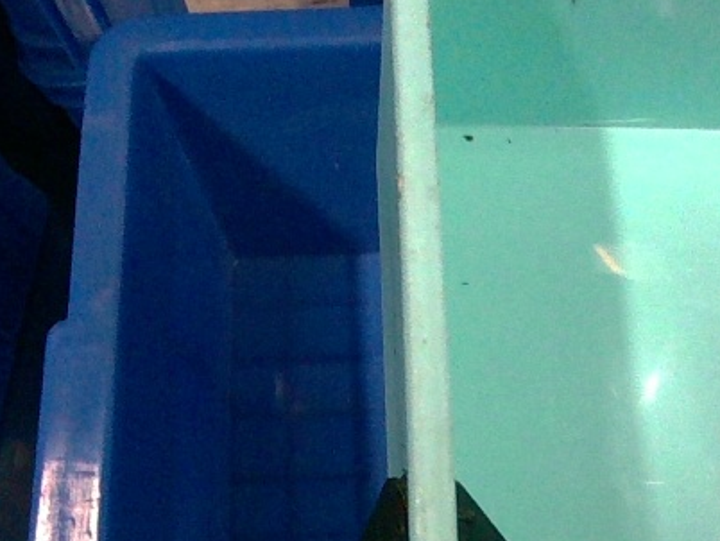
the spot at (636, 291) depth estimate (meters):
0.175
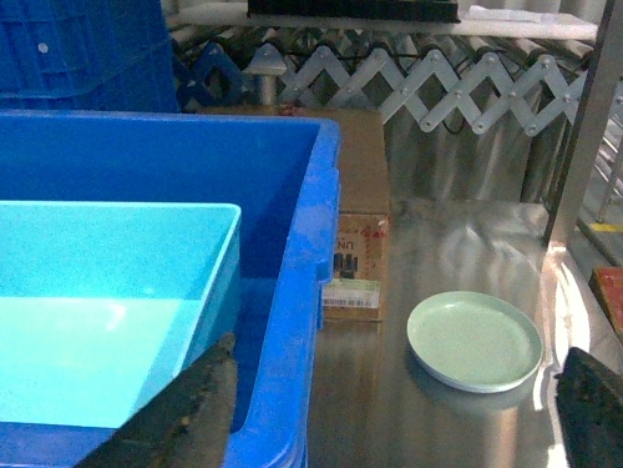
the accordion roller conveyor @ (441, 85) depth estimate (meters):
1.196
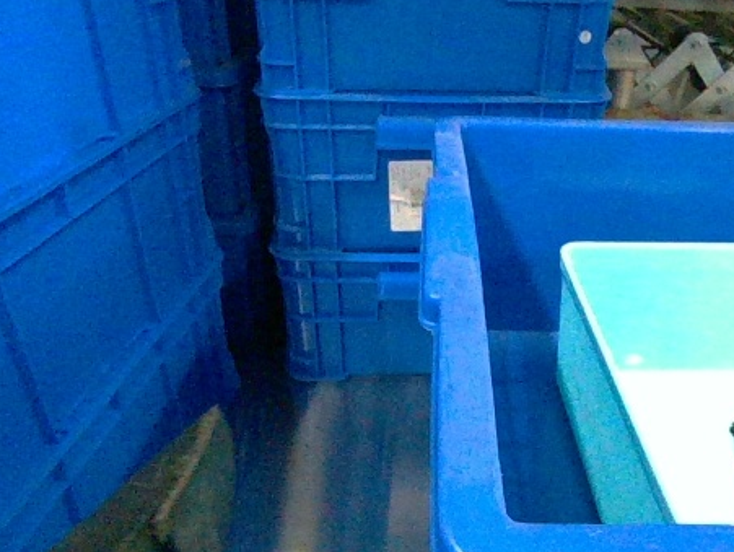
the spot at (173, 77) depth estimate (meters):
0.537
